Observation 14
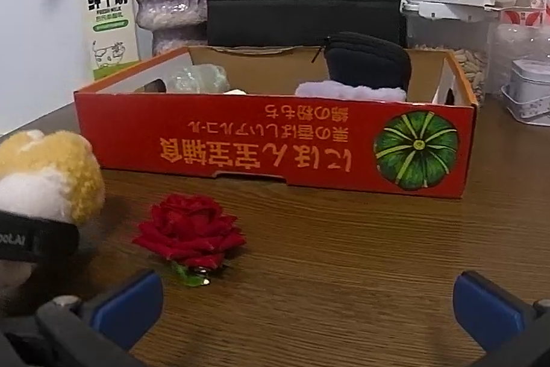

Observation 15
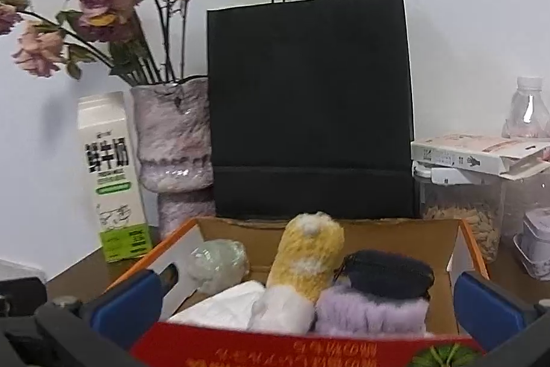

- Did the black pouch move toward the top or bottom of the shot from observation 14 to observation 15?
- bottom
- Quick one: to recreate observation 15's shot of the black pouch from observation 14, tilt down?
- no
